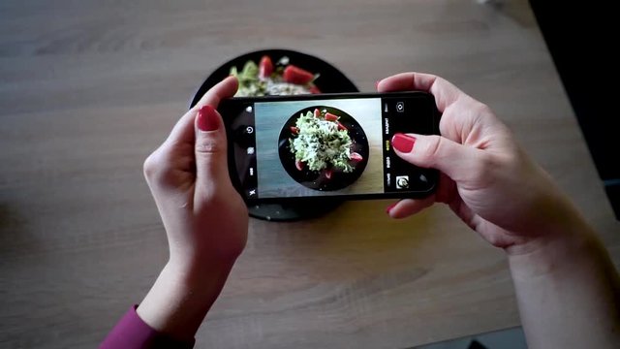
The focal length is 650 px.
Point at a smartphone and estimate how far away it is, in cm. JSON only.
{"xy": [326, 145], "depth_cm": 45.9}
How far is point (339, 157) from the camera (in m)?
0.46
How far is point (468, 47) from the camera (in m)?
0.58
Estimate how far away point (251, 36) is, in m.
0.56
